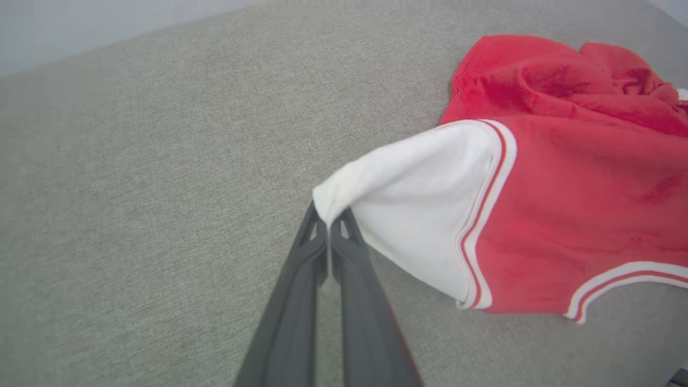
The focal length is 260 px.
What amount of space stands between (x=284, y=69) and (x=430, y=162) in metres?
0.19

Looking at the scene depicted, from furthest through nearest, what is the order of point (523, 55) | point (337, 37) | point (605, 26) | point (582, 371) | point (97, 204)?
point (605, 26) → point (337, 37) → point (523, 55) → point (97, 204) → point (582, 371)

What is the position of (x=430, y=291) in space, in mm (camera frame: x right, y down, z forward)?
(58, 69, 172)

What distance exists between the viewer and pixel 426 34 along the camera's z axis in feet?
0.92

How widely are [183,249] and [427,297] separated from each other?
161 millimetres

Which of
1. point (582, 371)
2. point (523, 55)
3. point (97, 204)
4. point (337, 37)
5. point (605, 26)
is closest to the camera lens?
point (582, 371)

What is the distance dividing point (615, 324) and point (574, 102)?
0.16 m

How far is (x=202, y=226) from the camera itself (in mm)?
178

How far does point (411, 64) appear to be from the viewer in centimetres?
25.5

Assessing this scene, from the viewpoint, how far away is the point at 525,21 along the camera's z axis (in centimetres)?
30.3

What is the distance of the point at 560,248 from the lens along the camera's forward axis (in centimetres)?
16.5

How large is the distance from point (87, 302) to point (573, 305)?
0.31m

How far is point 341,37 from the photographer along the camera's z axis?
27.3cm

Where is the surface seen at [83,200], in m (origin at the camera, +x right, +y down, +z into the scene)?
(-0.187, 0.011, 0.185)

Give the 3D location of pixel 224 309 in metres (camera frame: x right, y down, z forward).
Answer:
(-0.071, 0.075, 0.159)

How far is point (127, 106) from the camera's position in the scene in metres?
0.23

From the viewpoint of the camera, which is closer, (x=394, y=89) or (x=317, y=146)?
(x=317, y=146)

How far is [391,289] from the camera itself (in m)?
0.17

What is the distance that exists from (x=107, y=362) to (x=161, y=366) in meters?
0.03

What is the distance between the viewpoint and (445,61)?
0.26 meters

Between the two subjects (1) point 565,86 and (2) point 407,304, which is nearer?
(2) point 407,304

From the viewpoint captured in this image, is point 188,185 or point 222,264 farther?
point 188,185

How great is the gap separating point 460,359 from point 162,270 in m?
0.20
